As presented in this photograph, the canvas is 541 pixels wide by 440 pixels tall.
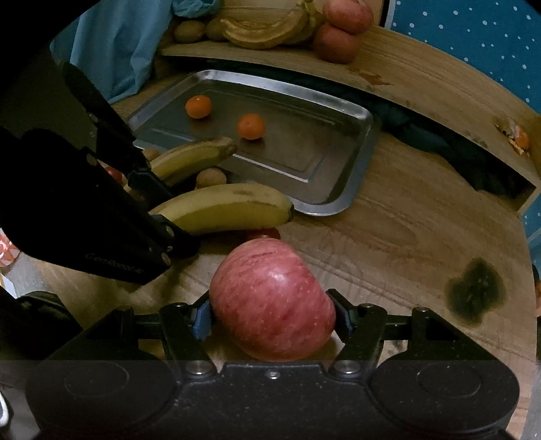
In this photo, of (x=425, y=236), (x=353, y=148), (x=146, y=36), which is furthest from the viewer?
(x=146, y=36)

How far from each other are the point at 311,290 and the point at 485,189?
32.8 centimetres

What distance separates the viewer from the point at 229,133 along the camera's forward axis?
0.893 ft

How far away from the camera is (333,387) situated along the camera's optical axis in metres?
0.048

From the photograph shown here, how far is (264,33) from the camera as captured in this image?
11.01 inches

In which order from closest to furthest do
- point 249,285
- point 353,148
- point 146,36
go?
point 249,285
point 353,148
point 146,36

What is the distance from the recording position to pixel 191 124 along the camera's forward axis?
0.928 ft

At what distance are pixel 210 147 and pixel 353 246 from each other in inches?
5.49

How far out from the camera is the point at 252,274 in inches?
3.97

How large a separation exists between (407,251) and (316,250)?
0.082 meters

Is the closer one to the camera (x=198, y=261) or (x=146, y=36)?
(x=198, y=261)

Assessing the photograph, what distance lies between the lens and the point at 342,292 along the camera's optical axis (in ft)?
0.564

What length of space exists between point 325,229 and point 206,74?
329 mm

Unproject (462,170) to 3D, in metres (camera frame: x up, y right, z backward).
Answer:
(0.086, 0.256, -0.264)

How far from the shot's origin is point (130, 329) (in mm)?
71

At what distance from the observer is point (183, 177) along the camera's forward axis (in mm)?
201

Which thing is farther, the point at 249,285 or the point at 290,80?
the point at 290,80

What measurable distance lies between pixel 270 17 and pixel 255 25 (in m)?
0.034

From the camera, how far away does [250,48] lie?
0.312 metres

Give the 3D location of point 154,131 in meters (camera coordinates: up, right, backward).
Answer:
(0.132, -0.154, -0.278)

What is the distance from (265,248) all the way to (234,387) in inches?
2.71

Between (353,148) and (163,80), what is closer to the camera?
(353,148)

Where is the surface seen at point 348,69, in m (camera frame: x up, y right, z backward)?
(0.221, 0.099, -0.276)
